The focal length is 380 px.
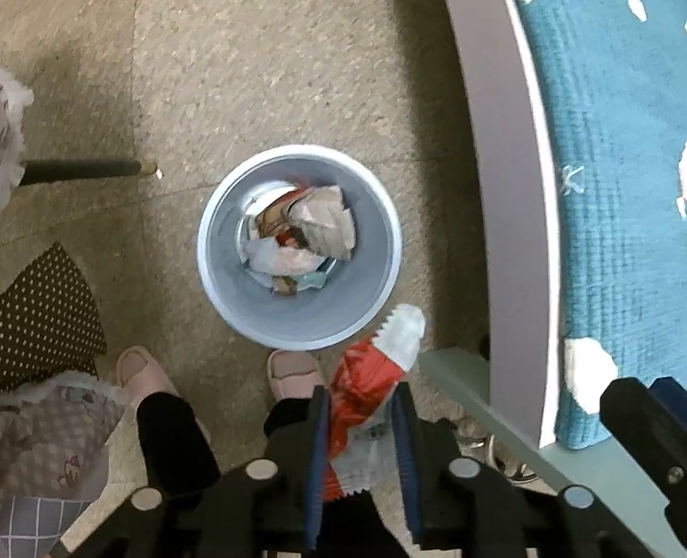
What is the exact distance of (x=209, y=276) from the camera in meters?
0.423

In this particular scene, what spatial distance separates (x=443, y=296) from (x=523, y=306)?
0.362 metres

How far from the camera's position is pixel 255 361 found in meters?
0.716

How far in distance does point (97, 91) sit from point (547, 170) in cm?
78.7

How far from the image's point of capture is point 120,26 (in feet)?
1.816

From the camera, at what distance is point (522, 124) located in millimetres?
354

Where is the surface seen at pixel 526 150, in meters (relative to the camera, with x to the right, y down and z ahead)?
(0.195, -0.141, 0.357)

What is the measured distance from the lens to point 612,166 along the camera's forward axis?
1.040ft

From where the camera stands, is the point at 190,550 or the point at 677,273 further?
the point at 677,273

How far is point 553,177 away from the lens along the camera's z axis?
0.338 meters

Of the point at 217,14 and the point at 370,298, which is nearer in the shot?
the point at 370,298

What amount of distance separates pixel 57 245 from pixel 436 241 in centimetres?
66.9

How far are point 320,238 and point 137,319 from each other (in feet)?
1.289

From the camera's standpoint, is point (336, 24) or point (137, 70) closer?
point (137, 70)

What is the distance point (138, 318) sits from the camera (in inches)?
25.84

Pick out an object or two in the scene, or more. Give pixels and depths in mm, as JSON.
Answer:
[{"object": "slippers", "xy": [294, 371], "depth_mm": 697}, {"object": "red-and-white wrapper", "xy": [376, 377], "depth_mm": 103}, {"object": "white bin", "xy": [223, 285], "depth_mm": 470}, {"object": "black rod", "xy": [78, 171], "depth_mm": 380}]

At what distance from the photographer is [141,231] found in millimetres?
637

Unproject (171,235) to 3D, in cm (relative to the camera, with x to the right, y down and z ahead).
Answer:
(-32.1, -8.4, 65.0)
